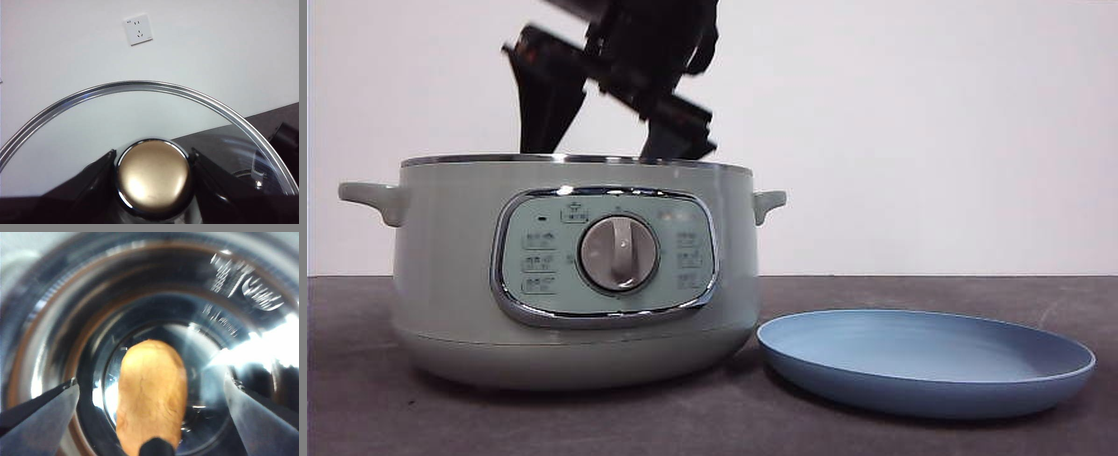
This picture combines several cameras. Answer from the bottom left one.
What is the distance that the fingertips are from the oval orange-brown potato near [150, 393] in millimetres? 19 millimetres
